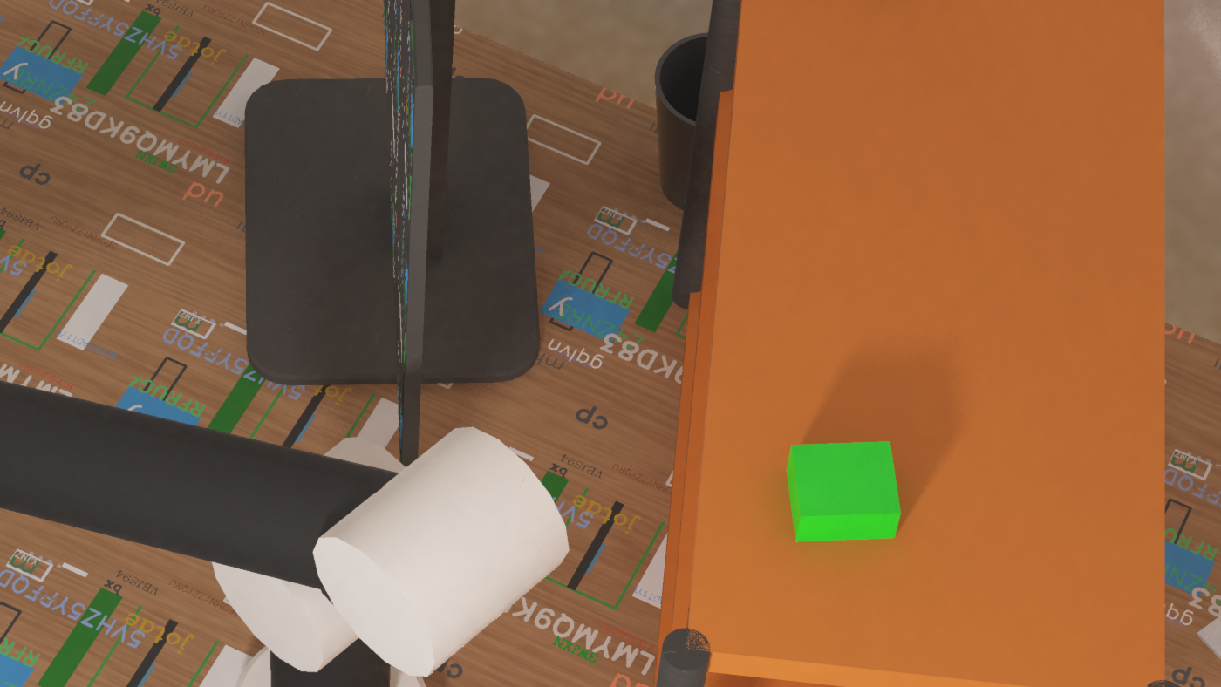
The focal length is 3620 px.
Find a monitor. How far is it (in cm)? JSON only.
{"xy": [346, 224], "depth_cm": 214.1}
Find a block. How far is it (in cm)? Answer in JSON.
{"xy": [842, 491], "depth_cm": 157.4}
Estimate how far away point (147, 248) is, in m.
2.13
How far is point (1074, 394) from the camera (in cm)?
163.6
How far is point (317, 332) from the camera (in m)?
2.10
